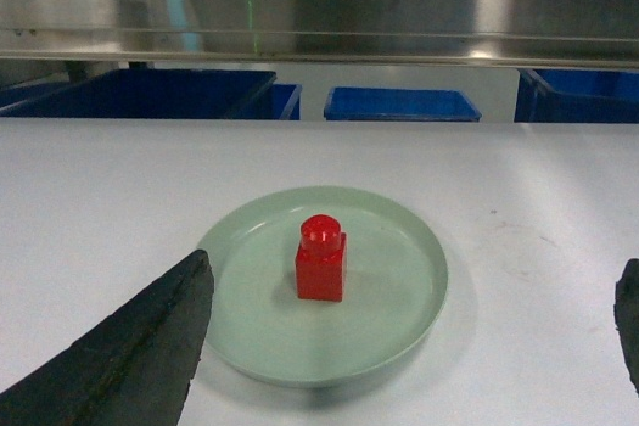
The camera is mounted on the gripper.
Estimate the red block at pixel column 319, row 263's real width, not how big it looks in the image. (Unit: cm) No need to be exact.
Approx. 3 centimeters.
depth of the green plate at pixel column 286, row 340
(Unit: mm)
Approx. 306 millimeters.
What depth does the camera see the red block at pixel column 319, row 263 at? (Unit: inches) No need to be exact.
Approx. 12 inches.
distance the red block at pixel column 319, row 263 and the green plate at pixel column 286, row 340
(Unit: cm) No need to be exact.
Approx. 5 centimeters.
